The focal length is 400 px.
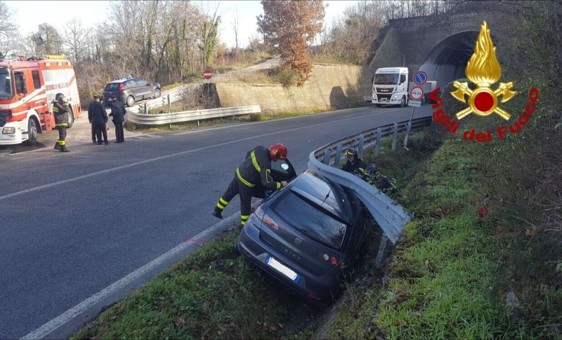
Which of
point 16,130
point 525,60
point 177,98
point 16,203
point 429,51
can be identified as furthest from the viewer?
point 429,51

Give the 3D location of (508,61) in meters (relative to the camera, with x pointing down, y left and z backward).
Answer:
(-1.72, -3.61, -6.38)

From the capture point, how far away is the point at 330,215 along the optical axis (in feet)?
17.2

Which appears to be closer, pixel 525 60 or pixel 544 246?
pixel 544 246

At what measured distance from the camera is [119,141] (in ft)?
46.1

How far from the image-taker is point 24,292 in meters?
4.51

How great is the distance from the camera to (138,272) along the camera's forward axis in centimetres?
514

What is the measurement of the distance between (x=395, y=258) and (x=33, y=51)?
4643 cm

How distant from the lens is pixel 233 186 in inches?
260

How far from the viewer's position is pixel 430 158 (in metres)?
9.70

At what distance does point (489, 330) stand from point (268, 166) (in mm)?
3780

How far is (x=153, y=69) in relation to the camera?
109 ft

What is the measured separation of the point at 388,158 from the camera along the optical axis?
11.9m

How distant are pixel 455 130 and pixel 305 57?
27085 mm

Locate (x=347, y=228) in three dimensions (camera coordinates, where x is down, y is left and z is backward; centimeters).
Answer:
(75, -86, -519)

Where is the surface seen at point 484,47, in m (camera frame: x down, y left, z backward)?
(-1.28, -2.13, -4.21)

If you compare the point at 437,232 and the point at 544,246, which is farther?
the point at 437,232

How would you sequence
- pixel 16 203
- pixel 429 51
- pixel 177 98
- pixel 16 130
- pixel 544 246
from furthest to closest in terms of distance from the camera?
pixel 429 51
pixel 177 98
pixel 16 130
pixel 16 203
pixel 544 246

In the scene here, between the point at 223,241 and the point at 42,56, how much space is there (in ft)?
44.9

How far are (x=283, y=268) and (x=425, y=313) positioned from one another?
1831 millimetres

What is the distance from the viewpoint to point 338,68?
119 ft

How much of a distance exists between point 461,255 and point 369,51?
3874 centimetres

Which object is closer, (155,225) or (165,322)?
(165,322)
